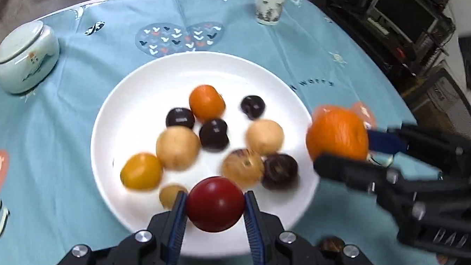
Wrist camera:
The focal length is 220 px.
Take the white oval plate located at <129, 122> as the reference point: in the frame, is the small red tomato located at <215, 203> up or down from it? down
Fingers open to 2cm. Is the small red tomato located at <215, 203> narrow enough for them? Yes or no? no
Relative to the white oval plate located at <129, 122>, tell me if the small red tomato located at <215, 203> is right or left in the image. right
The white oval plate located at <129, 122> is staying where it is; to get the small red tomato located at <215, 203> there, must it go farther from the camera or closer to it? farther
